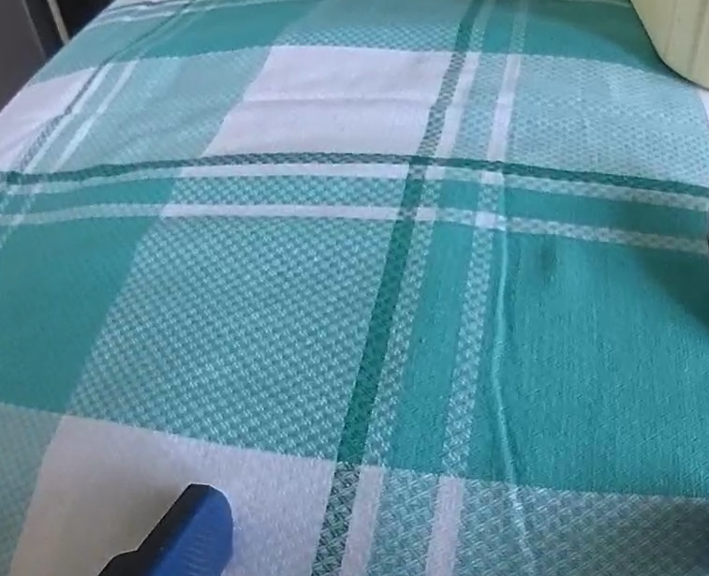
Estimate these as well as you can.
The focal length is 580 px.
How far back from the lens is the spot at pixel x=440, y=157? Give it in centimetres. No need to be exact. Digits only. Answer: 18
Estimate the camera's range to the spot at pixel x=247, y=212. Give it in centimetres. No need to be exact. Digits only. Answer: 17
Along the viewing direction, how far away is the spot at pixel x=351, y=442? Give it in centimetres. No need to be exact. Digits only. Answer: 12
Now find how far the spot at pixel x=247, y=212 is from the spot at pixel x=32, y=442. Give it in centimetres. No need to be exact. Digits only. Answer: 9
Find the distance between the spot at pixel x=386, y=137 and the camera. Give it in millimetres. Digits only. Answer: 186
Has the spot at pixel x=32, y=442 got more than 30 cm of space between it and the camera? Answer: No
